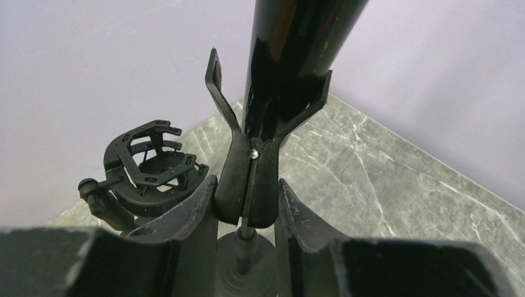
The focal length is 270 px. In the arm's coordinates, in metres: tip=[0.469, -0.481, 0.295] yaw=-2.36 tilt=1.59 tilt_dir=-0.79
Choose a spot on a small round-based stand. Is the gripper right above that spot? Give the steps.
Small round-based stand: pixel (245, 264)
Spot straight below the gripper: (250, 181)
Error right in the image: about -0.015 m
Error up in the image: about 0.029 m (measured in the arm's xy plane; from this camera angle, the point appears below the landing spot)
Image right, in the arm's axes = (cos(yaw), sin(yaw)) = (cos(-2.36), sin(-2.36)) = (-0.710, -0.704)
Image up, in the arm's axes = (-sin(yaw), cos(yaw)) = (0.704, -0.710)
Move = error right * image right + error up * image up = -0.015 * (-0.710, -0.704) + 0.029 * (0.704, -0.710) = (0.031, -0.010) m
Target = tip + move = (0.469, -0.481) + (0.031, -0.010) = (0.500, -0.491) m
Distance to move = sqrt(0.031^2 + (-0.010)^2) = 0.033 m
Lined up (within 0.02 m)? 0.033 >= 0.02, so no
